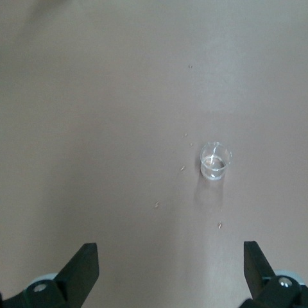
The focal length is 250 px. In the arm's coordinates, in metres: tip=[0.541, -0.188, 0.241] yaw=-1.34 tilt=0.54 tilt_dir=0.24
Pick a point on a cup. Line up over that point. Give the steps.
Cup: pixel (215, 161)
Going straight down, the gripper lands at: (182, 257)
Gap right in the image ≈ 0.063 m
Gap up in the image ≈ 0.164 m
Image right, in the arm's axes = (cos(yaw), sin(yaw)) = (cos(-1.34), sin(-1.34)) = (0.229, -0.973)
Image up, in the arm's axes = (-sin(yaw), cos(yaw)) = (0.973, 0.229)
Move = gap right · image right + gap up · image up = 0.063 · (0.229, -0.973) + 0.164 · (0.973, 0.229) = (0.174, -0.024) m
Goal = tip + move = (0.541, -0.188) + (0.174, -0.024) = (0.715, -0.212) m
Length of the move = √(0.174² + (-0.024)²) = 0.176 m
Already lined up (within 0.02 m)? 0.176 ≥ 0.02, so no
